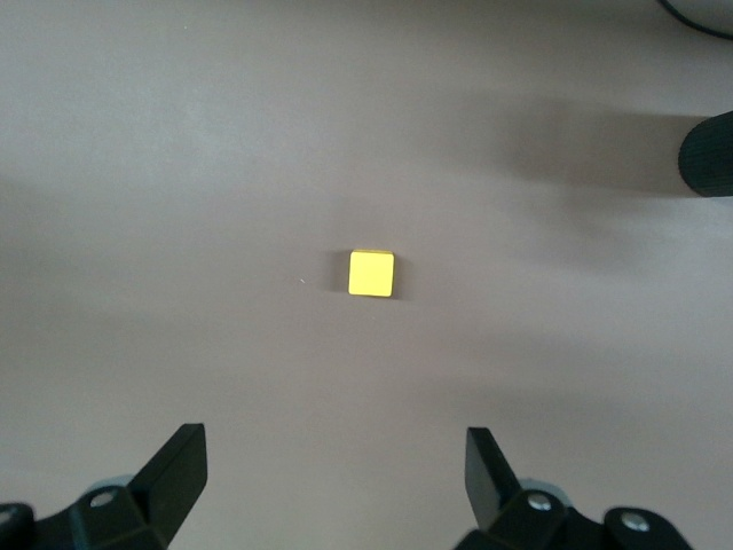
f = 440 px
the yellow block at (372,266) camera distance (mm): 513
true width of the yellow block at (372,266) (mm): 50
